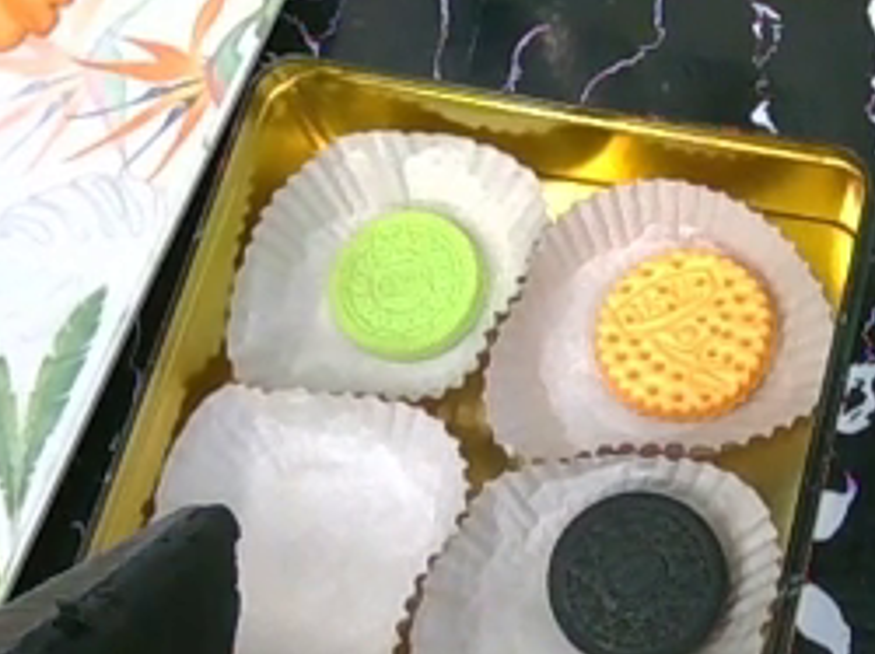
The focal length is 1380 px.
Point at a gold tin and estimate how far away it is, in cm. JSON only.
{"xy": [838, 274], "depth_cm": 36.1}
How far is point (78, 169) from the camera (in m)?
0.424
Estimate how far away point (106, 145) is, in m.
0.425
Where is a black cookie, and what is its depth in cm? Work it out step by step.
Location: (638, 575)
Edge pixels: (551, 580), (729, 580)
Apparent span = 729 - 551 = 178 px
Physical span: about 4.6 cm
Depth = focal length * physical span / apparent span = 1380 * 4.6 / 178 = 35.7 cm
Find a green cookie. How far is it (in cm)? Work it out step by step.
Location: (414, 281)
Edge pixels: (350, 343), (464, 229)
Apparent span = sqrt((464 - 350)^2 + (343 - 229)^2) = 161 px
Physical span: about 4.5 cm
Depth = focal length * physical span / apparent span = 1380 * 4.5 / 161 = 38.6 cm
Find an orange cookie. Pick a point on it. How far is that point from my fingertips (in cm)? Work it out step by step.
Where the fingertips would meet: pixel (606, 554), depth: about 14.9 cm
Orange cookie: pixel (684, 327), depth: about 36.8 cm
Ahead = object depth - fingertip depth = 36.8 - 14.9 = 21.9 cm
Right of the fingertips: about 1.8 cm
Down from the fingertips: about -3.2 cm
Distance = sqrt(ahead^2 + right^2 + down^2) = sqrt(21.9^2 + 1.8^2 + (-3.2)^2) = 22.2 cm
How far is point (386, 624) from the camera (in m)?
0.355
